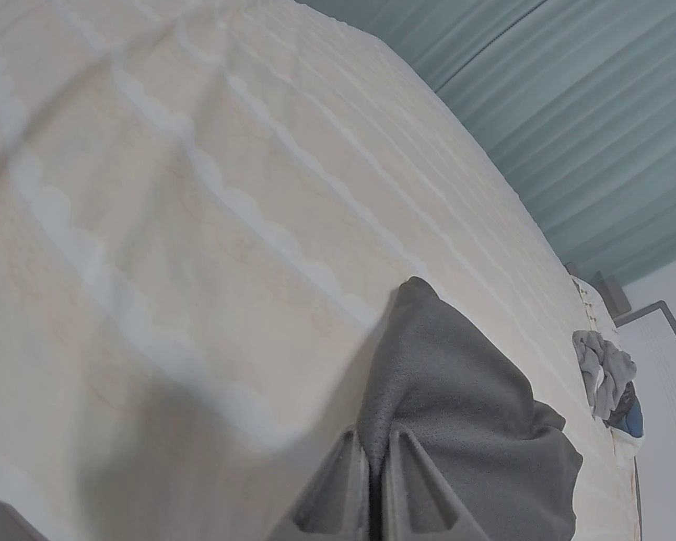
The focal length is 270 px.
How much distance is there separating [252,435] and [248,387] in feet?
0.060

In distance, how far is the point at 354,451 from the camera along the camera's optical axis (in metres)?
0.067

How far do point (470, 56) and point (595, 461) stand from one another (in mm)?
1581

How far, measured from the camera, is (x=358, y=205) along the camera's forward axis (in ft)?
0.652

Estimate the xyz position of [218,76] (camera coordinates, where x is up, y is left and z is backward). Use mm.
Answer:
(144, 93, -173)

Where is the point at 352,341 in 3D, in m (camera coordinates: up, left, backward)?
(-0.037, -0.007, -0.137)

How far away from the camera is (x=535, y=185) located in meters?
1.191

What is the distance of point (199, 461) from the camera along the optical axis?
2.91 inches

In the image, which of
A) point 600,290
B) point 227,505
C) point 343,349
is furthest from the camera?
point 600,290

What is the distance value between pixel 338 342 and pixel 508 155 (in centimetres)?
151.0

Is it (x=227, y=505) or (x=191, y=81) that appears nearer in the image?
(x=227, y=505)

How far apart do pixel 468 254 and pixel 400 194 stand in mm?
107

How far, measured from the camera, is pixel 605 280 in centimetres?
123.7

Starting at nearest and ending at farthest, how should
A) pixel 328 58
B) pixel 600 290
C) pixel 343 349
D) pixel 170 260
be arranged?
pixel 170 260
pixel 343 349
pixel 328 58
pixel 600 290

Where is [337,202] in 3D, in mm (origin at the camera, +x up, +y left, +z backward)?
(47, 1, -185)

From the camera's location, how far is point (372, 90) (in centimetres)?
37.2

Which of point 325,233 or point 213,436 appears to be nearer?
point 213,436

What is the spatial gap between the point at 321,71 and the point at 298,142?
0.175 meters

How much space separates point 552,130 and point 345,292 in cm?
152.6

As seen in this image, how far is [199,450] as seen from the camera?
2.99 inches

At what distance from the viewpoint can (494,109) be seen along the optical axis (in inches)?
43.20

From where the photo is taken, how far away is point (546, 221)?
126.7 cm

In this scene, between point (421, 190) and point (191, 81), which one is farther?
point (421, 190)
